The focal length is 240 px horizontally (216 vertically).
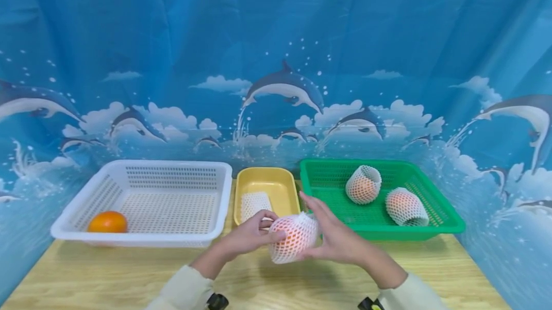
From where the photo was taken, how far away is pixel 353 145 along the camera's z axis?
712 mm

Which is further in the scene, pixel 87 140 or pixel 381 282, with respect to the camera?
pixel 87 140

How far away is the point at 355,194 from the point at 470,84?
15.58 inches

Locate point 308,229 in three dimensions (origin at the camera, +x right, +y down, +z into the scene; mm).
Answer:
(57, 149, 444)

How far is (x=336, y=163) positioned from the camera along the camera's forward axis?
2.600ft

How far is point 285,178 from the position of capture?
739 millimetres

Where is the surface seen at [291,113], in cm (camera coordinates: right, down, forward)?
(3.9, -11.5, 61.4)

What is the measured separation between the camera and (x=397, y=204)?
662 mm

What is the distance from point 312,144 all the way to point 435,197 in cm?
35.1

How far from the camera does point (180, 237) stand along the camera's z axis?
1.968 feet

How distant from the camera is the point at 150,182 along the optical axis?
70.8 cm

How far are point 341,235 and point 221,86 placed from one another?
0.412 meters

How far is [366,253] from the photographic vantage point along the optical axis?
0.399 meters

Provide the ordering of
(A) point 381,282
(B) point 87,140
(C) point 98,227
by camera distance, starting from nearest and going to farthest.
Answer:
(A) point 381,282 → (C) point 98,227 → (B) point 87,140

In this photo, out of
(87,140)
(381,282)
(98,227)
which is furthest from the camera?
(87,140)

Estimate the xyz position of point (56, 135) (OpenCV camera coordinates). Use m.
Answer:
(-0.534, -0.052, 0.569)

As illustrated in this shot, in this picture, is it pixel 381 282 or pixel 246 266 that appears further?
pixel 246 266

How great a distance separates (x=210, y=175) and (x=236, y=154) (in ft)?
0.337

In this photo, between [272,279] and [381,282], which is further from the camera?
[272,279]

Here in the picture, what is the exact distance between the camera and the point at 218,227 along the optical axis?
1.749 ft

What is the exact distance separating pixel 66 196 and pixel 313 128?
0.670 metres

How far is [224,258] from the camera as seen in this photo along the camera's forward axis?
16.16 inches

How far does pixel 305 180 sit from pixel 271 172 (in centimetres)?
12.1
